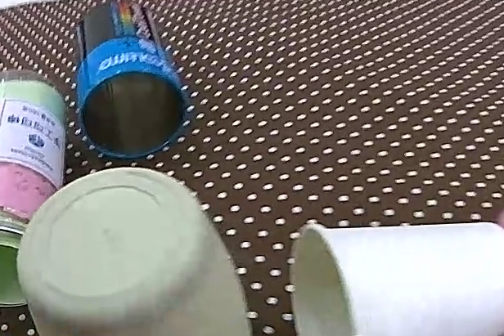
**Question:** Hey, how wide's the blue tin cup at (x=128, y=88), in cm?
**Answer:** 6 cm.

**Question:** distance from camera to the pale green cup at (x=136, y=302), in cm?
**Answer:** 13 cm.

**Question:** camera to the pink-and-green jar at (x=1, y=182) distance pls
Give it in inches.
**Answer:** 9 in.

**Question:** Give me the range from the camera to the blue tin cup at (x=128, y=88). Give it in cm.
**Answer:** 29 cm.

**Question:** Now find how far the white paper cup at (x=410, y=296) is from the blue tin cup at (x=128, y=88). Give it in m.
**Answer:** 0.20 m.

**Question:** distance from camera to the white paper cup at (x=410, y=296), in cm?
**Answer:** 16 cm.

